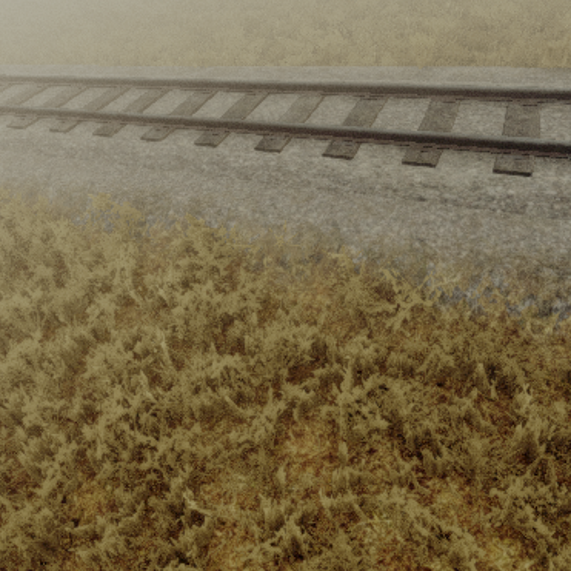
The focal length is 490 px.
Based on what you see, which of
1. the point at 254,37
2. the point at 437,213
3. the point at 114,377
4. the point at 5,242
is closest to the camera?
the point at 114,377

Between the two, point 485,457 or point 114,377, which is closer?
point 485,457

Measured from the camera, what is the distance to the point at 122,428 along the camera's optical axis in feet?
14.5

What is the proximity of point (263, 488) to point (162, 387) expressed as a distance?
155 cm

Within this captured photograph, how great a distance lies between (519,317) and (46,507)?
183 inches

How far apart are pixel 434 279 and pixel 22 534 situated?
446 cm

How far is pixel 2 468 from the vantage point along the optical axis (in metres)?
4.25

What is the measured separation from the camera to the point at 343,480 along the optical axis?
4201mm

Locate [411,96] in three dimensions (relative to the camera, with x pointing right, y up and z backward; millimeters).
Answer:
(1971, 3021, -7866)

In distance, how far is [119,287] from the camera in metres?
6.01

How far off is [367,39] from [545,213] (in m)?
7.91

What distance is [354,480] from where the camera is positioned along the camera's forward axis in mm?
4254

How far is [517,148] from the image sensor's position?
635cm

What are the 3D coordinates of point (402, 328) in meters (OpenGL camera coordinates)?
(1.13, -0.41, -5.02)

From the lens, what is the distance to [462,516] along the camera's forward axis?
408cm

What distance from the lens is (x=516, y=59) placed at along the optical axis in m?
9.49

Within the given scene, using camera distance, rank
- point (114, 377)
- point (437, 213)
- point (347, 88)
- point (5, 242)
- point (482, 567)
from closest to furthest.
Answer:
point (482, 567), point (114, 377), point (437, 213), point (5, 242), point (347, 88)

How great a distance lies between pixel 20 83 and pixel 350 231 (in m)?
9.57

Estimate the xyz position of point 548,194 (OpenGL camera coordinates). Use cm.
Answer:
(294, 105, -582)

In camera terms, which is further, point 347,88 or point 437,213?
point 347,88

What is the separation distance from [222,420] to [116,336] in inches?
63.6

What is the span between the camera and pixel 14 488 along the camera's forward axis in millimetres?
4490

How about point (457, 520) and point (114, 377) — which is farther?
point (114, 377)
